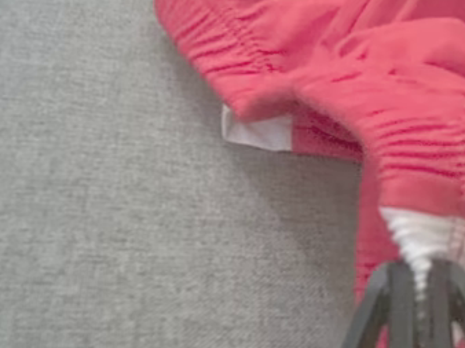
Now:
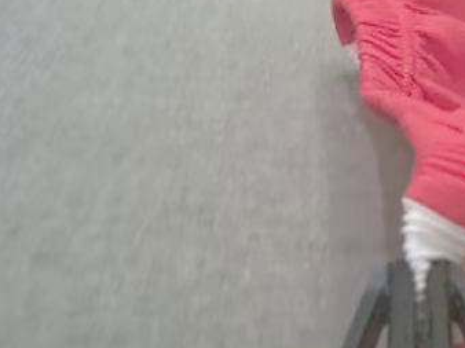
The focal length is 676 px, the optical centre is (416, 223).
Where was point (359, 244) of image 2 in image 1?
[264, 222]
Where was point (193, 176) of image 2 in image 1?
[67, 145]
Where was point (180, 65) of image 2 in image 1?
[63, 20]
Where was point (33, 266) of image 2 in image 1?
out of view
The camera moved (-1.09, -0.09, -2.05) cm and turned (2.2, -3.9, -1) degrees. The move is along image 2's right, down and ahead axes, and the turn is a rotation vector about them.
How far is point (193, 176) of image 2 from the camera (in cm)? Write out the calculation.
In image 1: (67, 145)
Lens distortion: small
Without the rotation = (67, 145) rotated by (-2.2, 3.9, 1) degrees = (126, 168)
Parallax in x = 126 − 193 = -67 px
Pixels from centre = 126 − 416 = -290 px
Depth = (focal length × move right − pixels from centre × move ahead) ÷ parallax = (676 × (-1.09) − (-290) × (-2.05)) ÷ (-67) = (-736.84 − 594.5) ÷ (-67) = -1331.34 ÷ (-67) = 19.9 cm
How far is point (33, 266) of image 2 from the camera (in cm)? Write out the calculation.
In image 1: out of view, so can't triangulate
Depth by eye ≈ 15.8 cm
